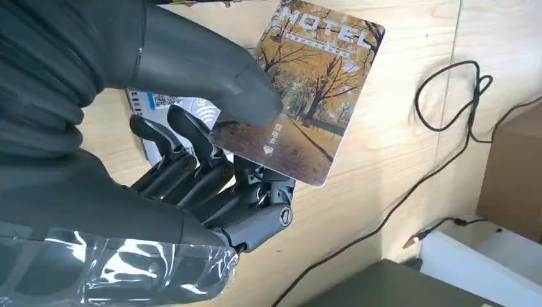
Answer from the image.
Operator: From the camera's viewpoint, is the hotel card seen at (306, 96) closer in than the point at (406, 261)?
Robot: yes
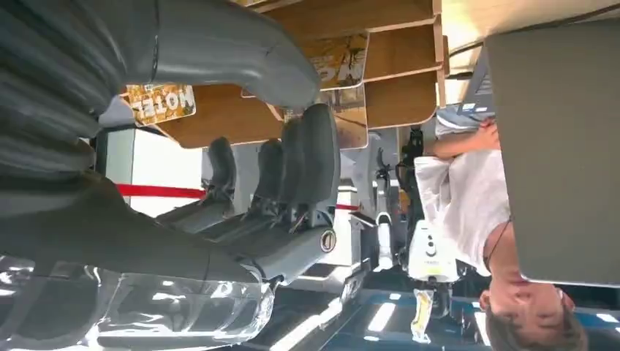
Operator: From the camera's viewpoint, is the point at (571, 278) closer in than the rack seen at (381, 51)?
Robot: no
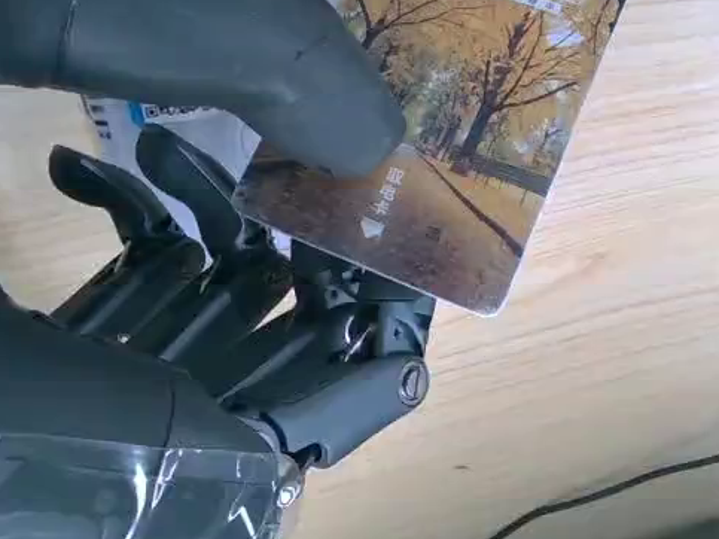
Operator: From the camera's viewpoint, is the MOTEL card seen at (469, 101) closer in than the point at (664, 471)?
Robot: yes
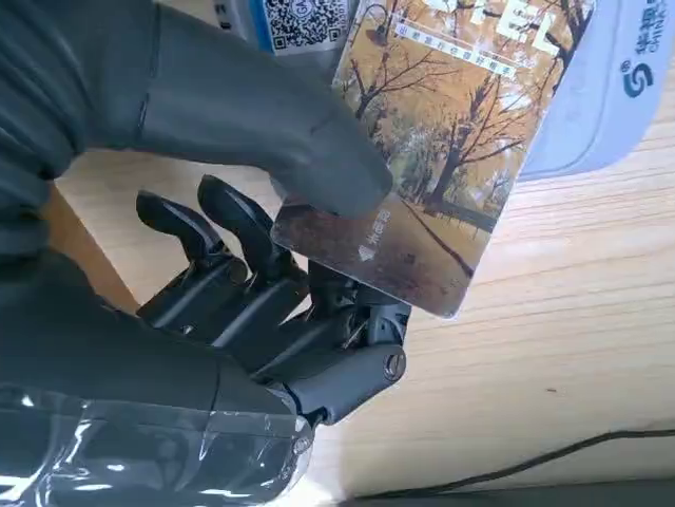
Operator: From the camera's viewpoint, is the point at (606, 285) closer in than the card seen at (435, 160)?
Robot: no
